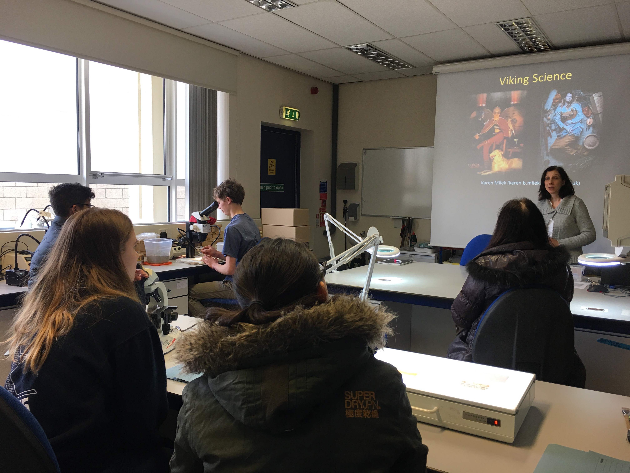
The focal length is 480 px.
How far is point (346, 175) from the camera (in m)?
6.340
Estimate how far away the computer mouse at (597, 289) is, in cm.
275.4
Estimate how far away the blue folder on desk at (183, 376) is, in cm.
159.3
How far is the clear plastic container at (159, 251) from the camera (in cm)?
388.1
